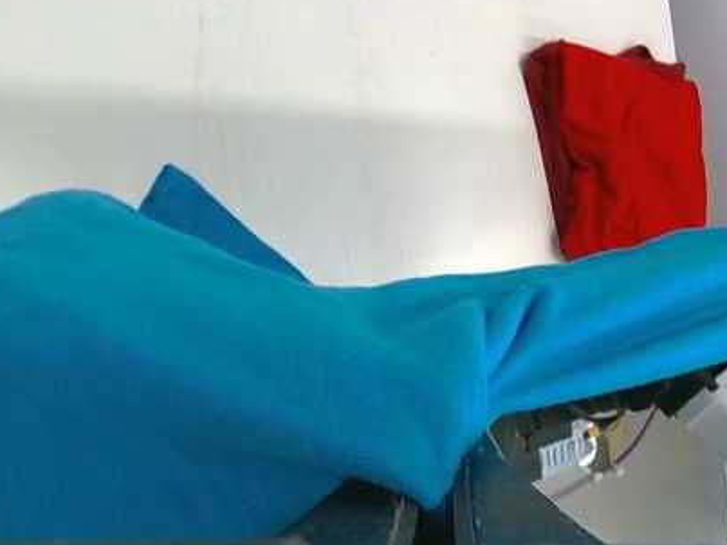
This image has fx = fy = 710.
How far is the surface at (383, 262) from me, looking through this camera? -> About 60.4 centimetres from the camera.
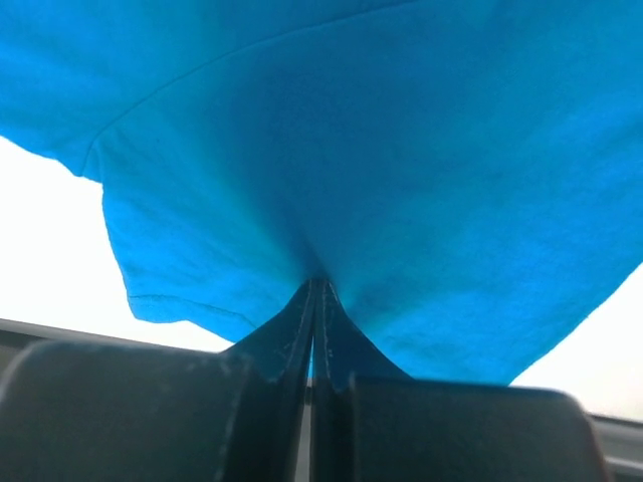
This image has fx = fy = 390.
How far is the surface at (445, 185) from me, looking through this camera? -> About 11.2 centimetres from the camera.
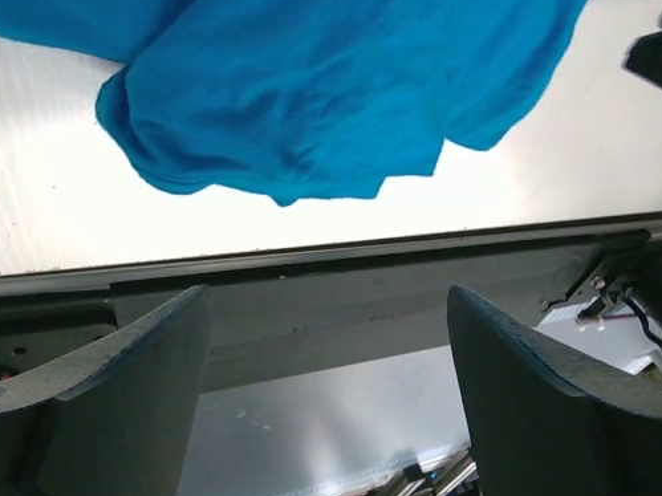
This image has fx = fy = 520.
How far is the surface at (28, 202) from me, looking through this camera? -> About 22.5 centimetres from the camera.
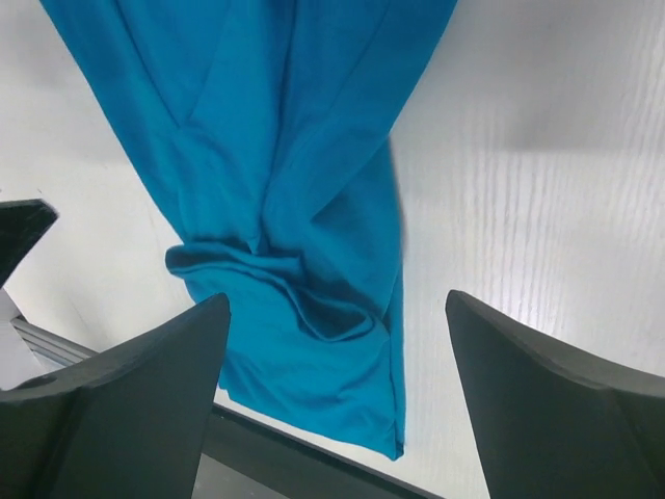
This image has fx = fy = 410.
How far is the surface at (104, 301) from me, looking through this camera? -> About 48.0 centimetres from the camera.
